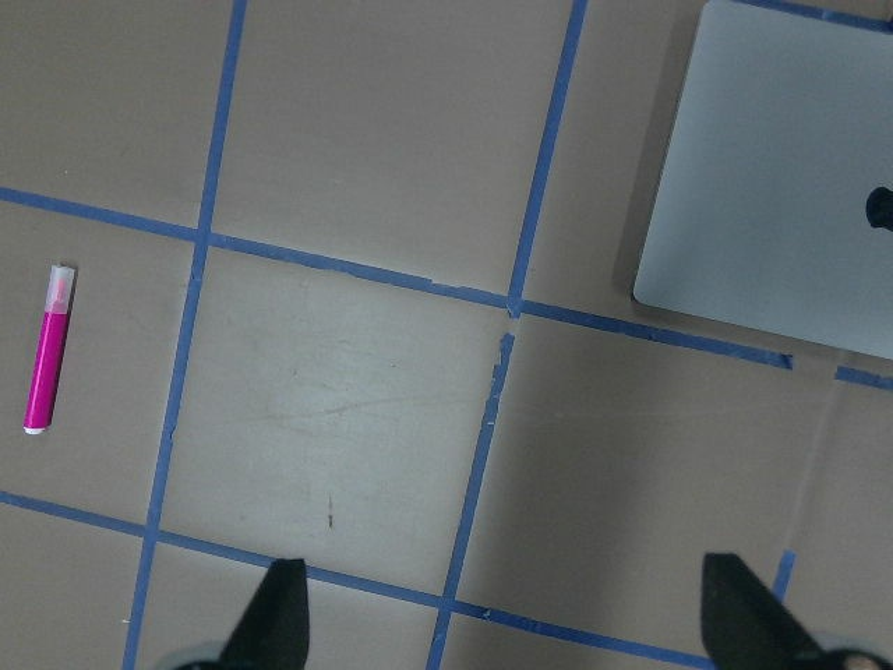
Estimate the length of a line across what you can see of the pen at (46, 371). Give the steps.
Real size ≈ 13.2 cm
Endpoints: (35, 433), (65, 267)
Size in pixels = √((65 - 35)² + (433 - 267)²) = 169 px
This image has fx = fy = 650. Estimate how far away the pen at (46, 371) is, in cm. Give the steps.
Distance = focal length · real size / size in pixels = 650 · 13.2 / 169 = 50.8 cm
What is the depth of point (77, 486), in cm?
51.3
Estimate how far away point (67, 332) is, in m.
0.501
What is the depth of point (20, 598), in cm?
52.5
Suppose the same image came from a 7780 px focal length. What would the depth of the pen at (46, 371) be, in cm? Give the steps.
Distance = focal length · real size / size in pixels = 7780 · 13.2 / 169 = 607.7 cm
